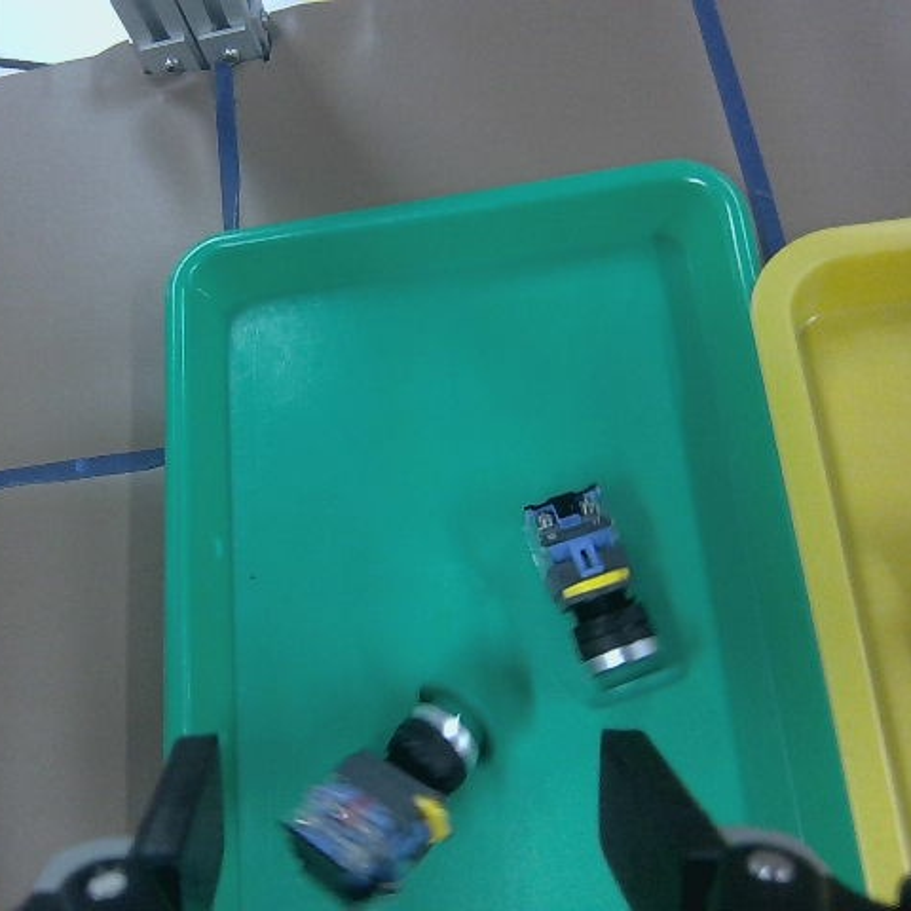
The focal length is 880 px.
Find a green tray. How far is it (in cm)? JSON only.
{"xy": [399, 374], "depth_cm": 39.6}
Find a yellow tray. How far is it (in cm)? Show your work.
Pixel: (851, 304)
Edge pixels: (849, 228), (849, 794)
Apparent span = 794 - 228 = 566 px
Real span ≈ 21.2 cm
Depth = focal length * real span / apparent span = 880 * 21.2 / 566 = 33.0 cm
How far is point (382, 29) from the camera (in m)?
0.45
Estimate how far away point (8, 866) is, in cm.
37.0
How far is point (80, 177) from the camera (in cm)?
46.3
